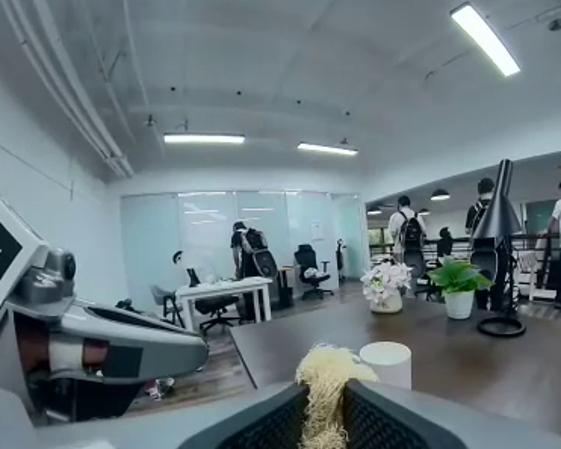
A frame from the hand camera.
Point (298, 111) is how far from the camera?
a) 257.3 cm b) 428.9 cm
b)
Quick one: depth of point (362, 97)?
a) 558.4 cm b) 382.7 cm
b)
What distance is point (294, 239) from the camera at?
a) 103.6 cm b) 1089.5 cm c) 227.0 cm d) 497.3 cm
d)
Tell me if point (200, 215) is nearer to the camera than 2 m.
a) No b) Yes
a)
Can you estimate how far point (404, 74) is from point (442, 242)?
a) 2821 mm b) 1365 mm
a)
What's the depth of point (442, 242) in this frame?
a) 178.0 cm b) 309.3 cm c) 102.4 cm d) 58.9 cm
b)
